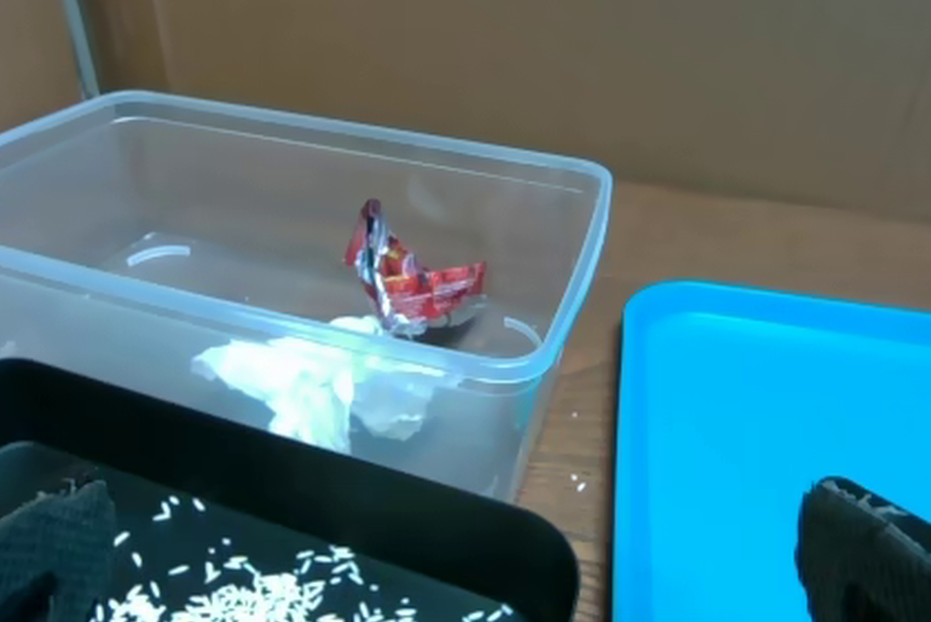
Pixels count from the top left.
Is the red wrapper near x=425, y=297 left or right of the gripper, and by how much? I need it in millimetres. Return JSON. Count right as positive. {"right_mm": -16}
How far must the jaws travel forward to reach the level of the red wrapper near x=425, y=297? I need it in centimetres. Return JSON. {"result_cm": 22.8}
